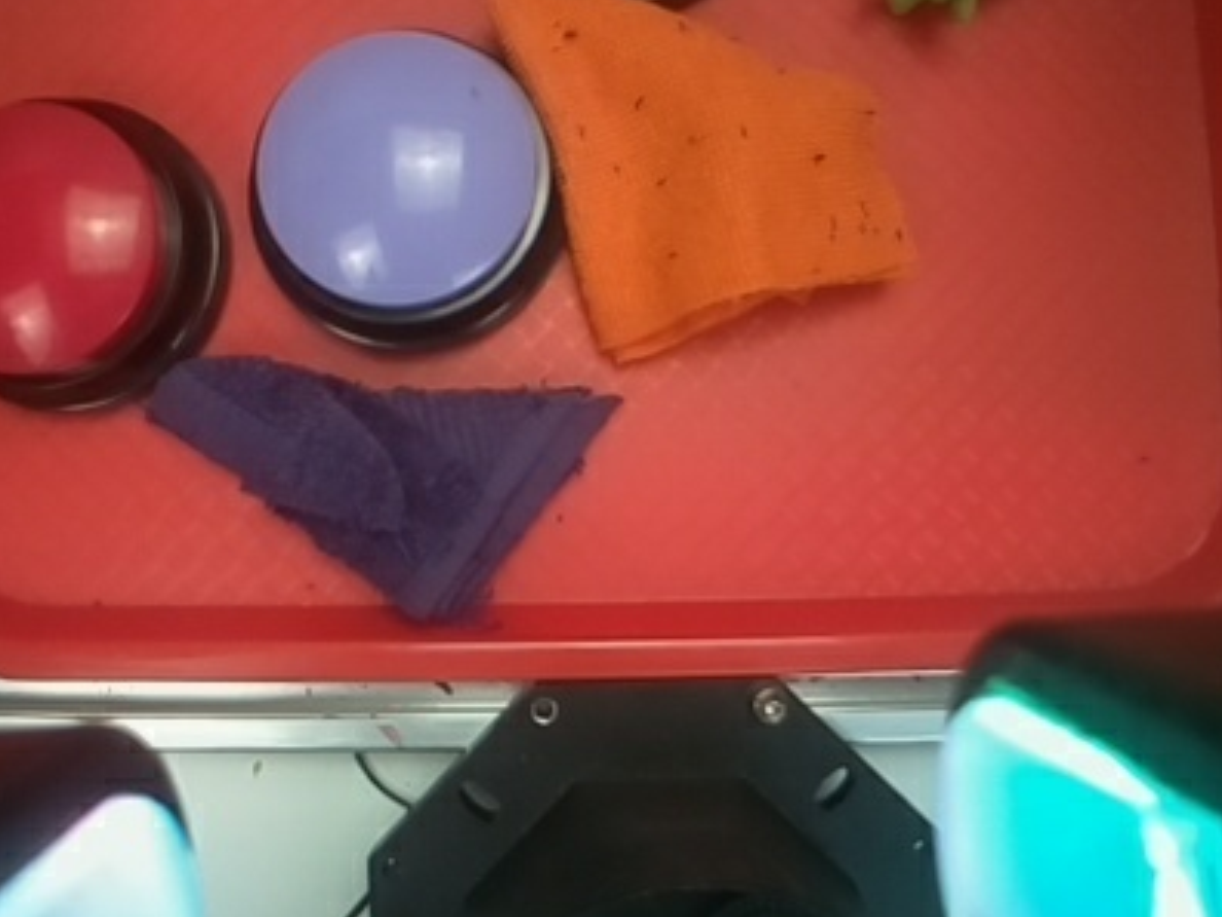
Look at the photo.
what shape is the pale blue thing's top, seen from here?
It's a round, domed top.
Across, is the pale blue button at x=405, y=186 bigger than 20 centimetres?
no
Checking: how far is the orange cloth at x=705, y=180 from my camera right now? Measure in centimeters.
26.3 centimetres
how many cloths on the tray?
two cloths
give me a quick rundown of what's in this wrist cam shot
A red tray holds a red button, a pale blue button, an orange cloth and a dark purple-blue cloth, with a bit of something green at the top edge and black gripper parts at the bottom.
